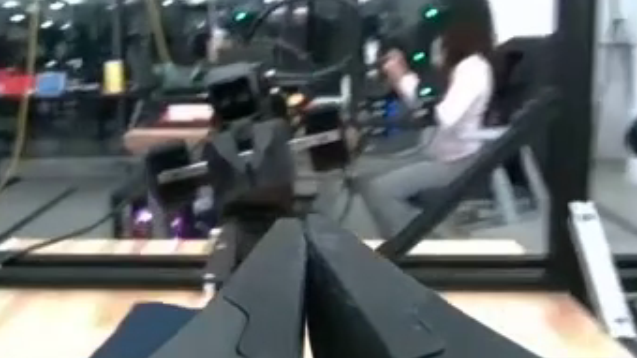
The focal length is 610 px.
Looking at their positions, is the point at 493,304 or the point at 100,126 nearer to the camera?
the point at 493,304

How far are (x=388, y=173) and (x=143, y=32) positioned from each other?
100.68 inches

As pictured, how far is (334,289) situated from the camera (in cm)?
8.5

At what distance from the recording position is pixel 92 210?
11.959ft

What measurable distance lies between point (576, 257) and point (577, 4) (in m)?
0.288

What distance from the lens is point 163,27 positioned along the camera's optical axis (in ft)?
13.774

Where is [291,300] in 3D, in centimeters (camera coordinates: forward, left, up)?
(7.5, 0.4, -1.5)

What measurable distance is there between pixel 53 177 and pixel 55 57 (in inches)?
35.83

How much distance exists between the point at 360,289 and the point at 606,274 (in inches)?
27.85

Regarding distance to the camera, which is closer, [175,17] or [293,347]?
[293,347]

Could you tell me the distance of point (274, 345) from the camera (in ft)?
0.208

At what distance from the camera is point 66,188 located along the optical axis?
13.653 feet

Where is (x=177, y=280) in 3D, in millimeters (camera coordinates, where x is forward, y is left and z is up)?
(768, 182, -129)

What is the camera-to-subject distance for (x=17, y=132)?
14.104 feet

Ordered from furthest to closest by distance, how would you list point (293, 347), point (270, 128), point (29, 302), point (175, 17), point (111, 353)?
point (175, 17) > point (29, 302) > point (270, 128) > point (111, 353) > point (293, 347)

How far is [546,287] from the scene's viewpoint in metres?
0.776

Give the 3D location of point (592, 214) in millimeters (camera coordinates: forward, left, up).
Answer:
(748, -314, -40)

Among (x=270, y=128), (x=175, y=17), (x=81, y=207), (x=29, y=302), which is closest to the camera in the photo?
(x=270, y=128)

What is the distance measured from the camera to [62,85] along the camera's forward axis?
14.032 feet

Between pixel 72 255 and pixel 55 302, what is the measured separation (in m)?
0.133

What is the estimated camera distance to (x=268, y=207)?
2.292ft

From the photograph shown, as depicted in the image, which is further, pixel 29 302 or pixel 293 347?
pixel 29 302

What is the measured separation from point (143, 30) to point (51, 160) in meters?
1.211
